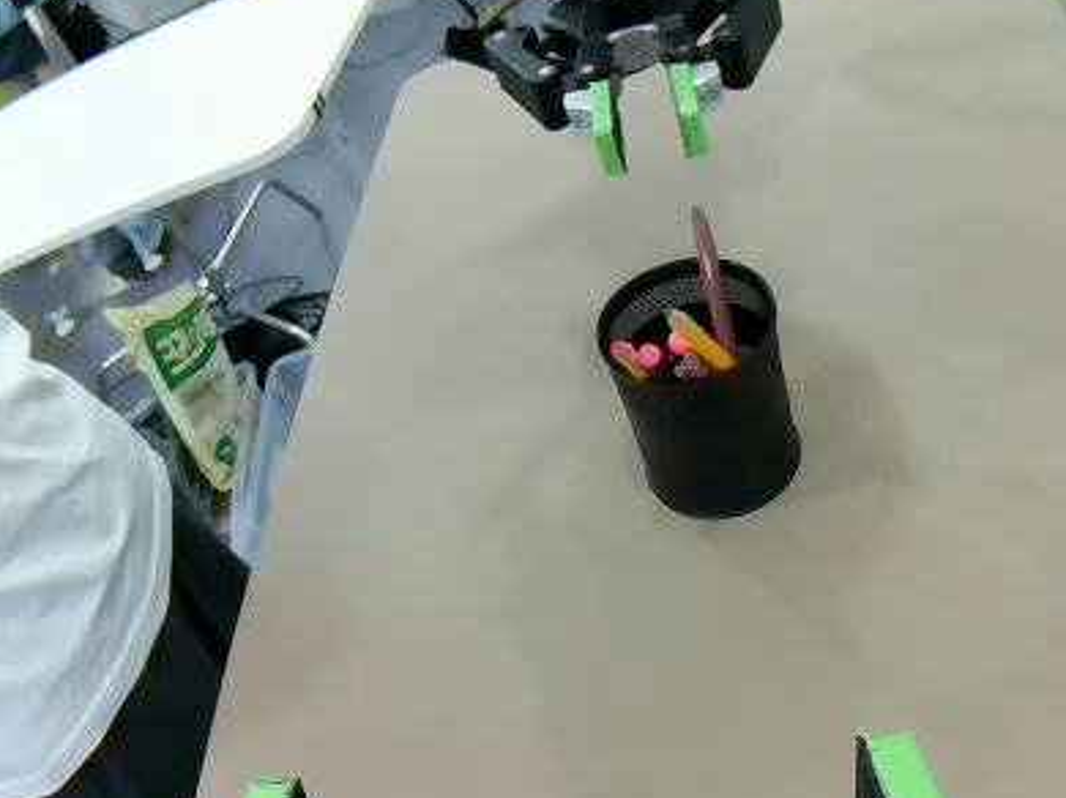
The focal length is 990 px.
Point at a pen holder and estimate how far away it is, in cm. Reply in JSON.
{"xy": [720, 446], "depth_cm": 44.6}
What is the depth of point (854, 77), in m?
0.689
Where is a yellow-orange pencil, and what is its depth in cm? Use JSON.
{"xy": [684, 323], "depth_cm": 41.6}
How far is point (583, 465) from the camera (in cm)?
53.7
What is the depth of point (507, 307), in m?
0.635
